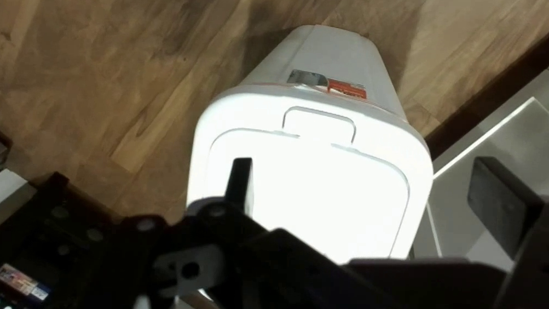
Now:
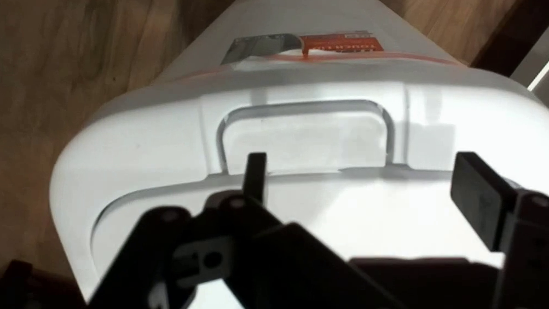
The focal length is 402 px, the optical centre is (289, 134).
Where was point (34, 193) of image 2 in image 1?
[92, 125]
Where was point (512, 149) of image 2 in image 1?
[399, 154]
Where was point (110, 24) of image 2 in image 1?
[196, 22]
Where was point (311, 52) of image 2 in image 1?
[331, 89]
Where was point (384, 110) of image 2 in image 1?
[355, 124]
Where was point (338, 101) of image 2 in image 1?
[336, 114]
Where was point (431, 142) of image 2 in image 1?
[368, 142]
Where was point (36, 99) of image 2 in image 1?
[123, 57]
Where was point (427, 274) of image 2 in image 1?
on the gripper
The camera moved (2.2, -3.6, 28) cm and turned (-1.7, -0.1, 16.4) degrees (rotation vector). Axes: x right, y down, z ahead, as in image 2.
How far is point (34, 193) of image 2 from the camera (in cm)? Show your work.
Match in image 1: (92, 125)
Lens distortion: small
Without the rotation = (92, 125) rotated by (1.7, 0.1, -16.4) degrees = (97, 169)
Disparity in x = 97 - 34 = 63 px
Pixels from centre = 97 - 289 = -192 px
Depth = (focal length × move right - pixels from centre × move ahead) / disparity = (402 × 2.2 - (-192) × 28) / 63 = (884.4 - (-5376)) / 63 = 6260.4 / 63 = 99.4 cm
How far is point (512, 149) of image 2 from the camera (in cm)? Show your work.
Match in image 1: (399, 154)
Lens distortion: small
Without the rotation = (399, 154) rotated by (1.7, 0.1, -16.4) degrees = (399, 110)
Disparity in x = 399 - 512 = -113 px
Pixels from centre = 399 - 289 = 110 px
Depth = (focal length × move right - pixels from centre × move ahead) / disparity = (402 × 2.2 - 110 × 28) / (-113) = (884.4 - 3080) / (-113) = -2195.6 / (-113) = 19.4 cm
